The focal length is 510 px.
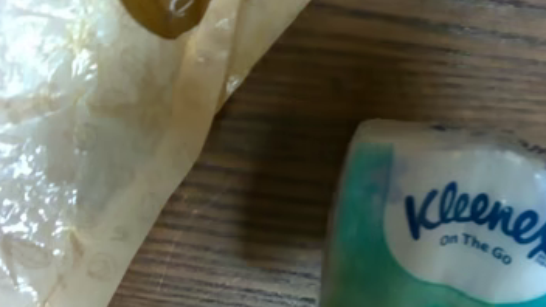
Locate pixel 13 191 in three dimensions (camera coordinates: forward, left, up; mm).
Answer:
(90, 44, -7)

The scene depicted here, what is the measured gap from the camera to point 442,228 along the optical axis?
0.080m

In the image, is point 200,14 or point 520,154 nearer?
point 520,154

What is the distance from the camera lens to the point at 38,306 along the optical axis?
99 mm

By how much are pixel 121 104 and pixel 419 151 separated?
0.169ft

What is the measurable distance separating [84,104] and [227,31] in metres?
0.030

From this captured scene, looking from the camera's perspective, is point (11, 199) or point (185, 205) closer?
point (11, 199)

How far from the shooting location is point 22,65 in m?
0.086

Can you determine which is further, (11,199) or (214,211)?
(214,211)

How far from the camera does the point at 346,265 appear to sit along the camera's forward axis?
88 mm

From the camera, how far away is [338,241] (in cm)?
8.9

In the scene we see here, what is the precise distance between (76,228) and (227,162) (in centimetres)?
3.4

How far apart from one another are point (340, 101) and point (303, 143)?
12 mm

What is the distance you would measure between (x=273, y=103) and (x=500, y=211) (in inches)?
2.04

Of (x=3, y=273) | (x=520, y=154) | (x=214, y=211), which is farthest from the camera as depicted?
(x=214, y=211)

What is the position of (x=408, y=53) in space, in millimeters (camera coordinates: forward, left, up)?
(101, -28, 20)

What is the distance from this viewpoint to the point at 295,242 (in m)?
0.114

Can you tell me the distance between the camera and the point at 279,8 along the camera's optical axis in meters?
0.100

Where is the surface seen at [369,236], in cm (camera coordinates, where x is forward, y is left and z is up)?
(8.5, -1.7, -1.4)

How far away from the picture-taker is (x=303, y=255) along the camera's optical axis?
0.377ft

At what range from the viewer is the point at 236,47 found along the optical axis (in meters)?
0.102

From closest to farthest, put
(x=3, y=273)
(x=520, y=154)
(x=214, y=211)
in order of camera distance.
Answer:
(x=520, y=154), (x=3, y=273), (x=214, y=211)

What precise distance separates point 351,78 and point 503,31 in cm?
3.1
